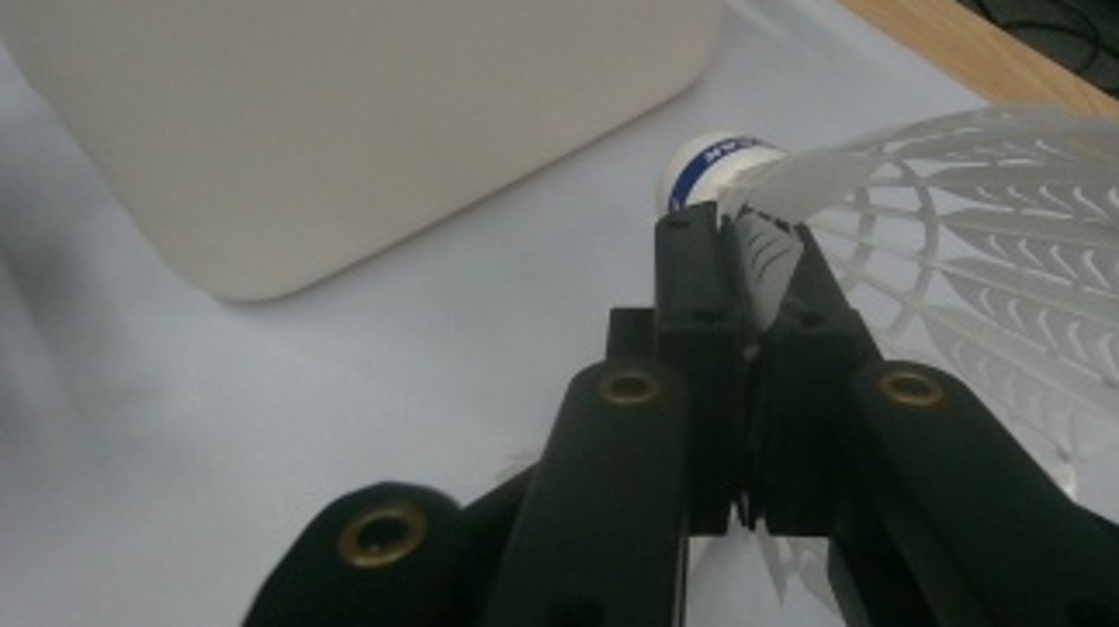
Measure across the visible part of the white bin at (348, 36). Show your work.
Actual span: about 24.0 cm
Edges: (15, 57), (708, 57)
Span in the image = 708 - 15 = 693 px
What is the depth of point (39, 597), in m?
0.20
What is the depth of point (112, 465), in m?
0.23
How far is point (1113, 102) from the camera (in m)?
0.43
